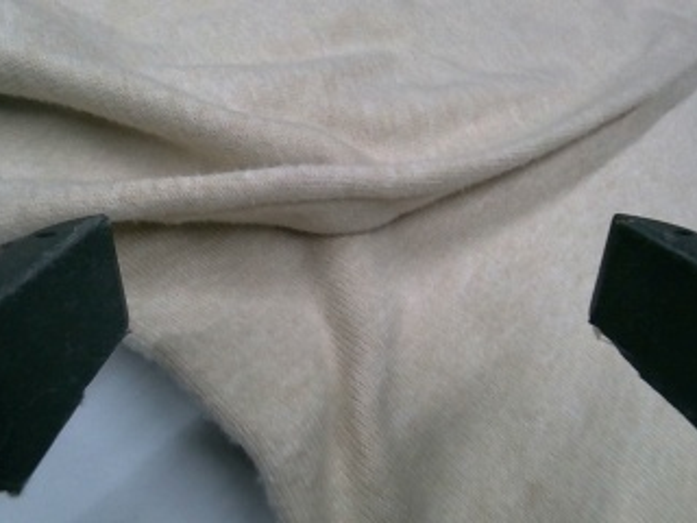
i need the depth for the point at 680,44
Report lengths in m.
0.255 m.

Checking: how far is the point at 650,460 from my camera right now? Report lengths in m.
0.123 m.

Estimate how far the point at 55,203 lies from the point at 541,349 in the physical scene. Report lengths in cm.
12.8 cm.

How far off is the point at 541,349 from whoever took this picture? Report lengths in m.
0.137 m.

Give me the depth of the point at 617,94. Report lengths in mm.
215 mm.

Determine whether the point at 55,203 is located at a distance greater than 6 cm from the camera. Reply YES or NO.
YES.

